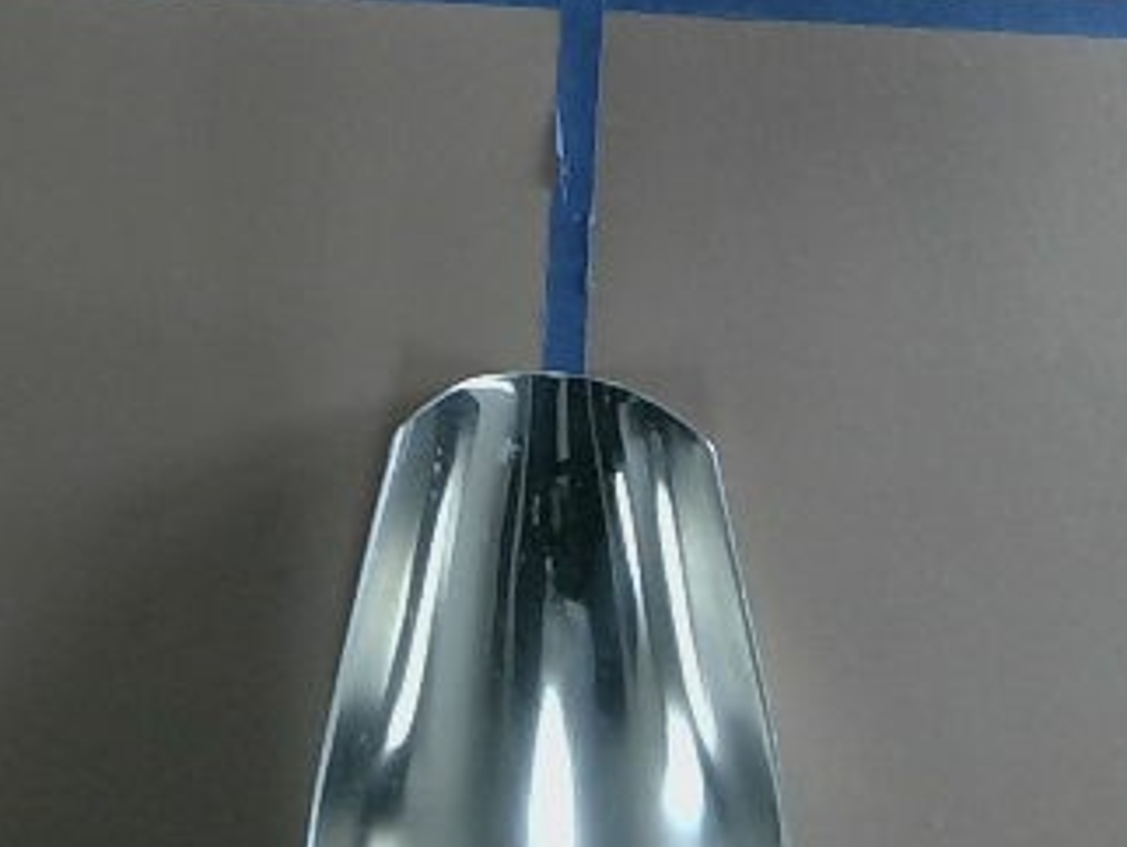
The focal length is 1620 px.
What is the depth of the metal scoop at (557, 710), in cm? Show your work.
Real size: about 9.0 cm
Edge pixels: (334, 710), (764, 710)
Size in pixels = 764 - 334 = 430 px
Depth = focal length * real size / size in pixels = 1620 * 9.0 / 430 = 33.9 cm
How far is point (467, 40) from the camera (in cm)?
37.4
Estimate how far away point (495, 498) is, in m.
0.351
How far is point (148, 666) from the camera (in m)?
0.365
